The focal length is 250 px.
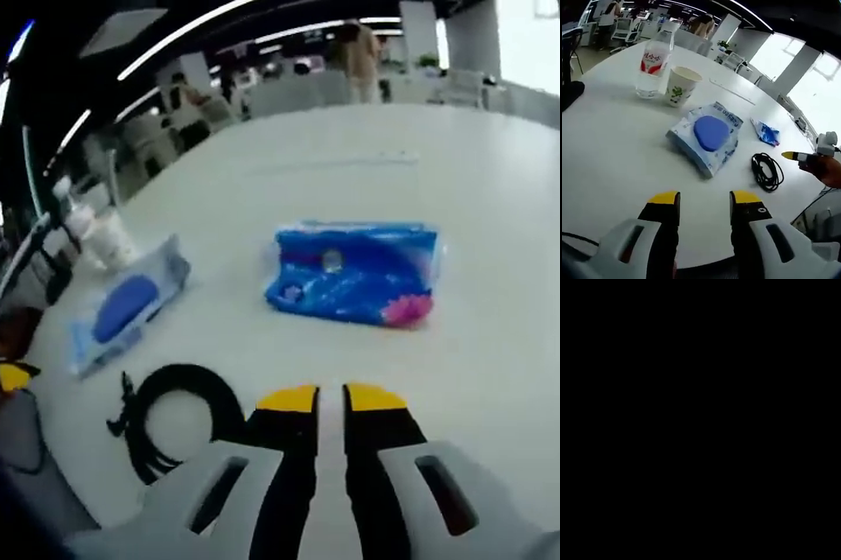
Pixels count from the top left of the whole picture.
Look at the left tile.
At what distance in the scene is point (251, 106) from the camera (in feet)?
3.022

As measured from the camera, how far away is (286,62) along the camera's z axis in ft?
7.570

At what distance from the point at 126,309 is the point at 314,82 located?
1062 millimetres

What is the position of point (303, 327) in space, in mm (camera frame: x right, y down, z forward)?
(17, 35, 180)

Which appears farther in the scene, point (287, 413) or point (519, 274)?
point (519, 274)

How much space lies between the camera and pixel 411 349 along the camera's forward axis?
141 millimetres

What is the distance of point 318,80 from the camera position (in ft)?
2.568

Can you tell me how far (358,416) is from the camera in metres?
0.075

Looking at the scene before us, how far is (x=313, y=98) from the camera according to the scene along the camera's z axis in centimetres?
83.4

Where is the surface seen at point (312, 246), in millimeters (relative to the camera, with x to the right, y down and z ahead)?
(26, -27, 197)

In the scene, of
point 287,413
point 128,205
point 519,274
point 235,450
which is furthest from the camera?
point 128,205

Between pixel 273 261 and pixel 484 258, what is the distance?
19.8cm

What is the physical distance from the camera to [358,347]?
6.13 inches

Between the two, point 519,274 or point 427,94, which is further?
point 427,94

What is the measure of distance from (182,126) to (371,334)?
335.7cm

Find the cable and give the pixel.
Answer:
[178,413]

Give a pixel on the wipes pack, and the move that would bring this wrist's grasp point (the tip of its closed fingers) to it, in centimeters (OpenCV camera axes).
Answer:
(125, 308), offset (-21.3, -1.9, 12.0)

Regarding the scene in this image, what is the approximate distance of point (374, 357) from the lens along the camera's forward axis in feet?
0.482

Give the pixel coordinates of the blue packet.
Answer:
(352, 271)

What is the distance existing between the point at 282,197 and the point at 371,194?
4.61 inches
